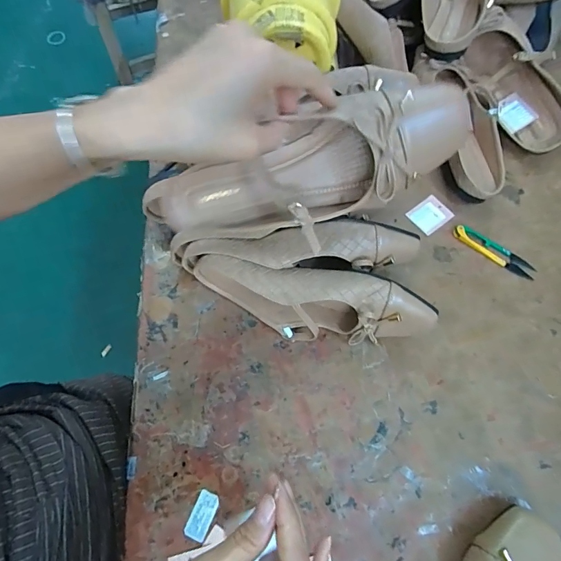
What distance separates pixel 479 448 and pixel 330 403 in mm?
154

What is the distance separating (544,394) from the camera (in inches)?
16.37

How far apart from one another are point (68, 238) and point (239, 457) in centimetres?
103.4

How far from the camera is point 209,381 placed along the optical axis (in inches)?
16.39

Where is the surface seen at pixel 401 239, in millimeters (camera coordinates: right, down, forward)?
(124, -42, 402)

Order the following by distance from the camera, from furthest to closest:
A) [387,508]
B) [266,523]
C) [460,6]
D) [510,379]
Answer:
[460,6] > [510,379] > [387,508] > [266,523]

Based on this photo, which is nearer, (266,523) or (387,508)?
(266,523)

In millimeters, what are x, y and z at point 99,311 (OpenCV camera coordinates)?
(-549, 93, 1189)

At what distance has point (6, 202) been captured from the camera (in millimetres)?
280

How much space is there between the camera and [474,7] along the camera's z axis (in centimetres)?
51.8

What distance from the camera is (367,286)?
1.218 ft

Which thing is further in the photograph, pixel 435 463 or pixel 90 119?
pixel 435 463

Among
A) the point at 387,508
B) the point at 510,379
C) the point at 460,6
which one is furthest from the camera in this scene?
the point at 460,6

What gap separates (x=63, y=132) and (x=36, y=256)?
1.081m

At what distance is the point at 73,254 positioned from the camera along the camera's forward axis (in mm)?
1185

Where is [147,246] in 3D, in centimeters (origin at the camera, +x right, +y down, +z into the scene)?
(-15.8, -4.1, 46.5)

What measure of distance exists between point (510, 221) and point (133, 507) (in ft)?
1.746

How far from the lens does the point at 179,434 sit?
1.293 ft

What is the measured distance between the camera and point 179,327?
43.5cm

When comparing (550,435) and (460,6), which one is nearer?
(550,435)

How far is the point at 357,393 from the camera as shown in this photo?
413mm

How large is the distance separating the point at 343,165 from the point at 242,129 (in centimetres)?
11.4

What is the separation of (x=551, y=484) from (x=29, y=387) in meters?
0.559
